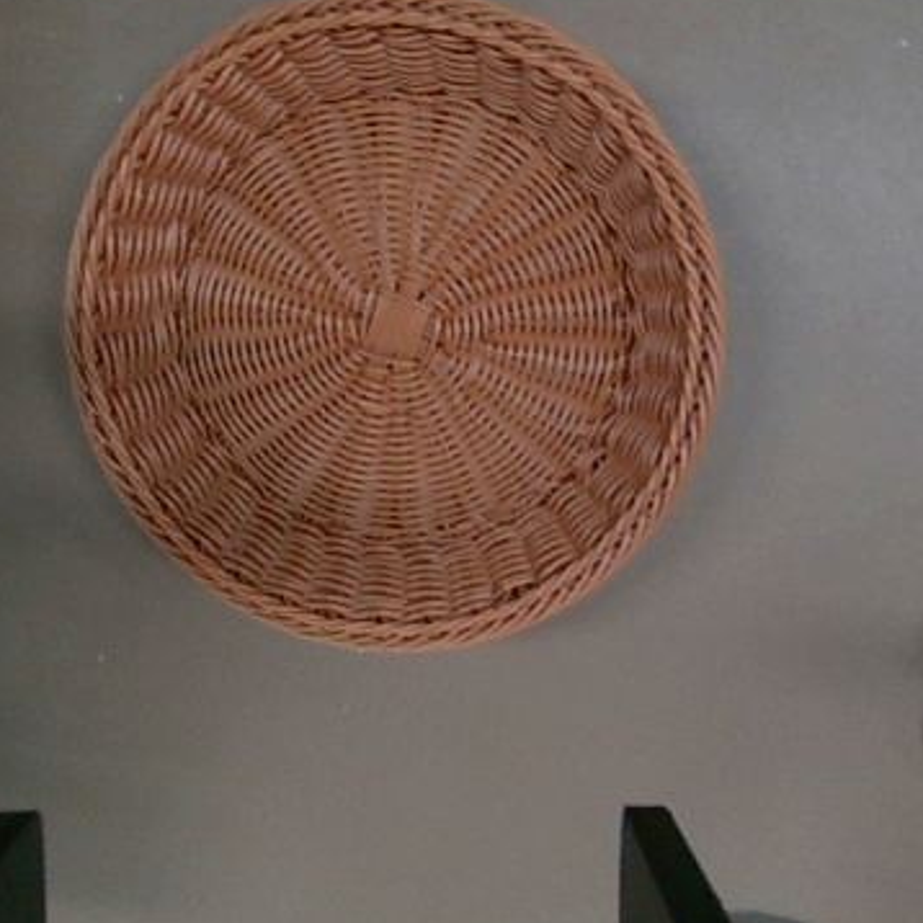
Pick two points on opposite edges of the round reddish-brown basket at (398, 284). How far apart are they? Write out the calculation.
True size ≈ 29.0 cm
Edges: (68, 318), (723, 318)
Apparent size = 723 − 68 = 655 px
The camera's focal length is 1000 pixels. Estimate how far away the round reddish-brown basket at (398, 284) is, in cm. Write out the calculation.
Depth = focal length × true size / apparent size = 1000 × 29.0 / 655 = 44.3 cm
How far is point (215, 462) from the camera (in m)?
0.495
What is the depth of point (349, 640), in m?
0.472
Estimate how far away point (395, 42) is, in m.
0.428
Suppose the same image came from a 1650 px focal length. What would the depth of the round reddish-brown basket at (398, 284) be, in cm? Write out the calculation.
Depth = focal length × true size / apparent size = 1650 × 29.0 / 655 = 73.1 cm
